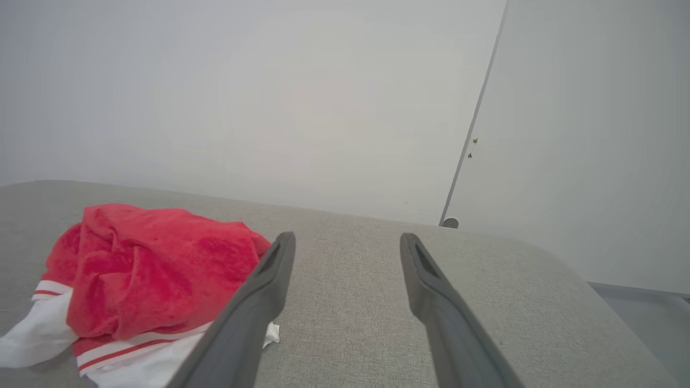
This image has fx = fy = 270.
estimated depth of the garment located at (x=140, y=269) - 19.9 centimetres
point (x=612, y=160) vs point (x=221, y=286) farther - point (x=612, y=160)
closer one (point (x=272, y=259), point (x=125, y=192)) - point (x=272, y=259)
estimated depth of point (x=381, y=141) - 61.4 centimetres
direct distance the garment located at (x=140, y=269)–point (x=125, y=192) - 39.5 centimetres
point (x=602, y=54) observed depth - 53.4 centimetres
